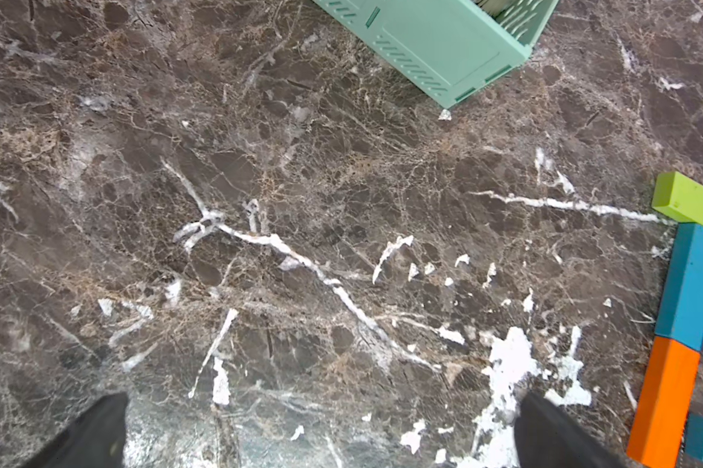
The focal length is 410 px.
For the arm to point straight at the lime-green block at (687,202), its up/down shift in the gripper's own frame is 0.07 metres down.
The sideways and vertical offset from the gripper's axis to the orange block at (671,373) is 0.26 metres right and 0.17 metres down.
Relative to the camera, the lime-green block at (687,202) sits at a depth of 0.33 metres.
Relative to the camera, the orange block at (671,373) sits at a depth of 0.31 metres.
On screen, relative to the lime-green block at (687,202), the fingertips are lower.
